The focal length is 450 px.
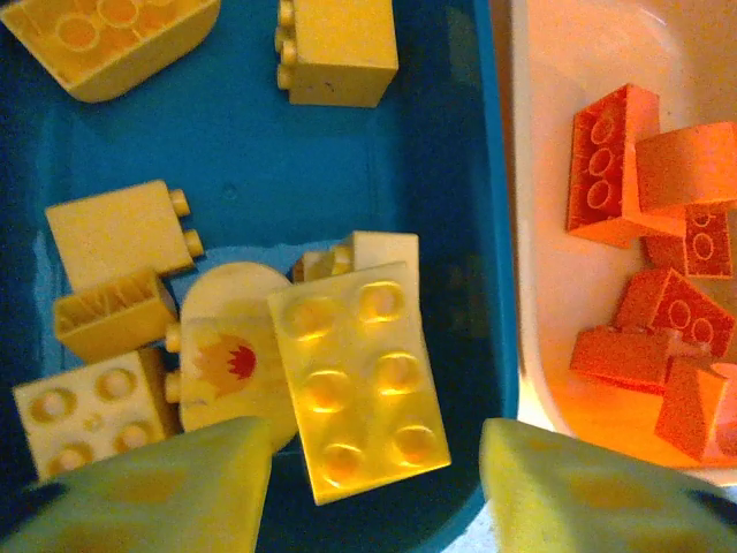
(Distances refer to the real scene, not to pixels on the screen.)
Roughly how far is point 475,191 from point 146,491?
12.1cm

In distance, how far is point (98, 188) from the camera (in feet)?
0.541

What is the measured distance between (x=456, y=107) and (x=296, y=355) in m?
0.103

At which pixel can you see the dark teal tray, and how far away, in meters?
(347, 151), 0.193 meters

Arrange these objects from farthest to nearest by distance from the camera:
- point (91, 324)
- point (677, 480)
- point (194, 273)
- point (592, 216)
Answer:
point (592, 216) > point (194, 273) > point (91, 324) > point (677, 480)

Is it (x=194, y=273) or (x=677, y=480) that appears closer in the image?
(x=677, y=480)

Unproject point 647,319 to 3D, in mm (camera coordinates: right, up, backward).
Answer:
(127, -20, -203)

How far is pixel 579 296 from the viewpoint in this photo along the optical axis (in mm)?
218

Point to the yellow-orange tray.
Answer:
(541, 230)

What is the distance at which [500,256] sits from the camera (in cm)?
13.6

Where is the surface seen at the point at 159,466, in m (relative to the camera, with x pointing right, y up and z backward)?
(-0.033, -0.030, -0.070)

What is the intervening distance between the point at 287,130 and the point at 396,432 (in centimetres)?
13.2

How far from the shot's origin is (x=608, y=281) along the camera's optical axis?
0.733 feet

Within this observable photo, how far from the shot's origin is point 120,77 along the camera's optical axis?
160 mm

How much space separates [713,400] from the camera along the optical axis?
0.150 meters

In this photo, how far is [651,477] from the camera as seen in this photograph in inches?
2.56

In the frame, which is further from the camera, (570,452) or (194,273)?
(194,273)

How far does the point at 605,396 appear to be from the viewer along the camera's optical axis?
8.41 inches

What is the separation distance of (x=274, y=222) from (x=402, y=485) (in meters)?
0.108
